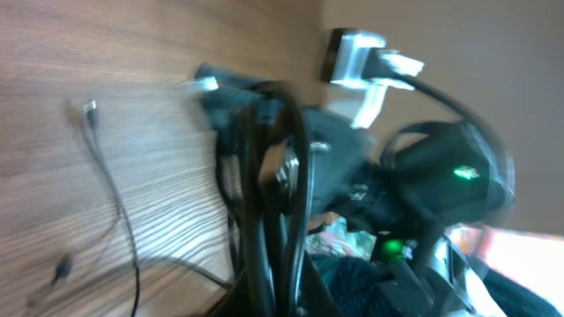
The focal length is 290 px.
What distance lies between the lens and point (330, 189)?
15.7 cm

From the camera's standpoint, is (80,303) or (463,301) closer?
(463,301)

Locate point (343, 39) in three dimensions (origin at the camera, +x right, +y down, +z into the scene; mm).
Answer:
(41, -82, 195)

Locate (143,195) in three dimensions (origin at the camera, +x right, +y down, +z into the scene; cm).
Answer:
(-16.6, 4.4, 33.8)

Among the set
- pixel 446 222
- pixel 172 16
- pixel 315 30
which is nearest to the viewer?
pixel 446 222

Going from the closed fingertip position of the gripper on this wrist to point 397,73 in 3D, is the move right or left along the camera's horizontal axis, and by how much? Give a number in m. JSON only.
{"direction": "right", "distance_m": 0.080}

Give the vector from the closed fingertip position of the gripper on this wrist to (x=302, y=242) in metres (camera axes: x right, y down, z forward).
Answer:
(0.006, -0.011, -0.018)

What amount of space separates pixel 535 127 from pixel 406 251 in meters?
0.662

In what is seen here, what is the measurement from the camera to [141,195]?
336 mm

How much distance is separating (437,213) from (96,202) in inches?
12.60

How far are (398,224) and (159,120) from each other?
29.5 centimetres

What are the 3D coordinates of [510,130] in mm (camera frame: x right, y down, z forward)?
(550, -69, 681)

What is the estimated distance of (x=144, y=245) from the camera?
343mm

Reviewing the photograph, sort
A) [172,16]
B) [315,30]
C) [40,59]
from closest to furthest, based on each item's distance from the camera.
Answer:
[40,59]
[172,16]
[315,30]

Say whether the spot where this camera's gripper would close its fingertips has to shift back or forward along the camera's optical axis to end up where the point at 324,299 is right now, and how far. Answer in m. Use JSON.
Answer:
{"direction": "back", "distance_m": 0.035}

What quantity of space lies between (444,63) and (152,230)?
74.8 cm

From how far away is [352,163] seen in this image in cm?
15.8

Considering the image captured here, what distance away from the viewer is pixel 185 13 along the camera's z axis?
0.383 m

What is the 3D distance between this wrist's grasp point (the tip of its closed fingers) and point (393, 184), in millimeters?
163

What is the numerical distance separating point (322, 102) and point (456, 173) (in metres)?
0.668

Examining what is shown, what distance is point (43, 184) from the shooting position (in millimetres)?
251

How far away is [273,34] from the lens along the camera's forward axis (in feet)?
1.917

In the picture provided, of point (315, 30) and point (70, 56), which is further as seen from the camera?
point (315, 30)

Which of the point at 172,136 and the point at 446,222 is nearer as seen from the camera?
the point at 446,222

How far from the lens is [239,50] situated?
48.8 centimetres

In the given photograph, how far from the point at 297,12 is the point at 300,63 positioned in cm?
11.6

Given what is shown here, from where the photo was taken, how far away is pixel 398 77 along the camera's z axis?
19.7 cm
